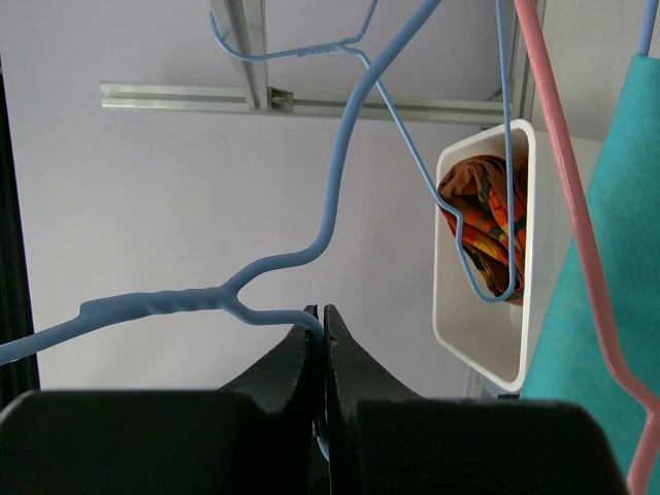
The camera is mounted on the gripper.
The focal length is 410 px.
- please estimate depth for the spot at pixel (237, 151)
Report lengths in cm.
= 76.3
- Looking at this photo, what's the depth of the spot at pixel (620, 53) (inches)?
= 21.2
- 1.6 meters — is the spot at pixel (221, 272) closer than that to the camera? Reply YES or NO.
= YES
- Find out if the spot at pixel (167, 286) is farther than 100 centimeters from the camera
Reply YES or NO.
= NO
